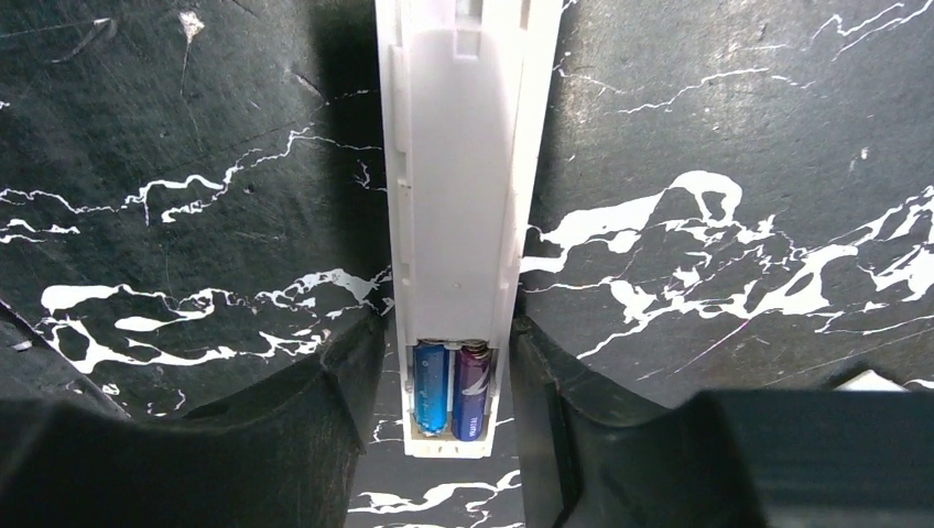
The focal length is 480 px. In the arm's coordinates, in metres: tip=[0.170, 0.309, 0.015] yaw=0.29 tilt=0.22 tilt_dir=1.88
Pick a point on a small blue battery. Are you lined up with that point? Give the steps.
Small blue battery: at (430, 354)
Spot straight below the gripper: (442, 325)
Error right in the image ≈ -0.003 m
Error up in the image ≈ 0.009 m (measured parallel to the ground, though from here the point appears below the landing spot)
Image right, in the arm's axes = (cos(yaw), sin(yaw)) = (cos(0.29), sin(0.29)) = (0.958, 0.286)
Image up, in the arm's axes = (-sin(yaw), cos(yaw)) = (-0.286, 0.958)
Move = error right × image right + error up × image up = -0.003 × (0.958, 0.286) + 0.009 × (-0.286, 0.958) = (-0.005, 0.008) m
New position = tip + move = (0.170, 0.309) + (-0.005, 0.008) = (0.165, 0.317) m
Length of the move = √((-0.005)² + 0.008²) = 0.009 m
Lined up (within 0.02 m)? 0.009 < 0.02, so yes
